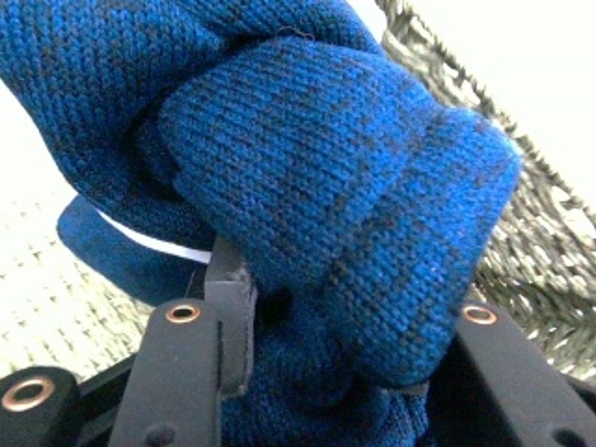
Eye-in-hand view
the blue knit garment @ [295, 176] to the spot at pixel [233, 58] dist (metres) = 0.028
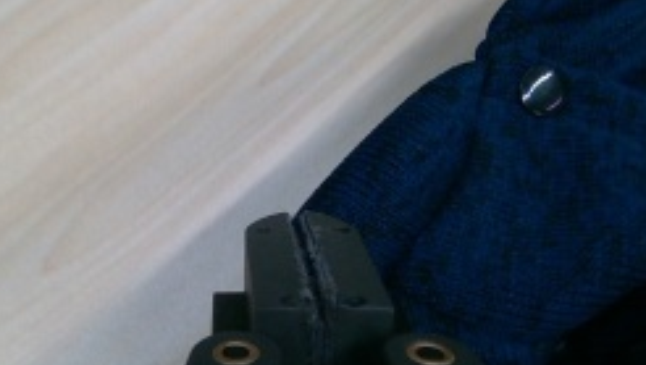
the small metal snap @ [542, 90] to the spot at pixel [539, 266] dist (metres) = 0.042
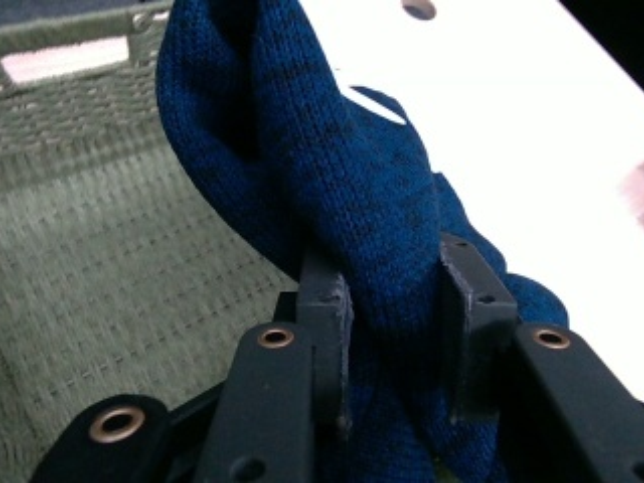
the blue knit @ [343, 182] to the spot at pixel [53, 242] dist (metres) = 0.332
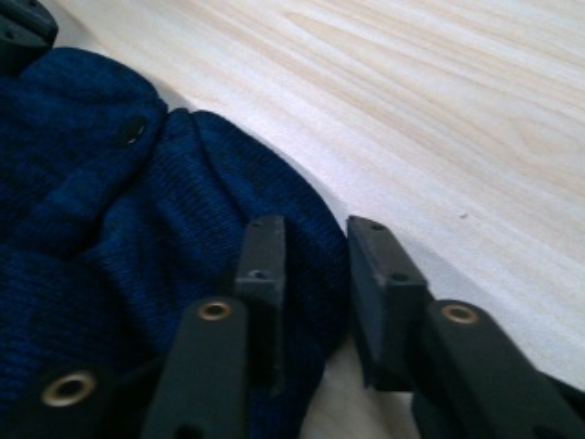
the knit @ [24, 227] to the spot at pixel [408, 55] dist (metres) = 0.133
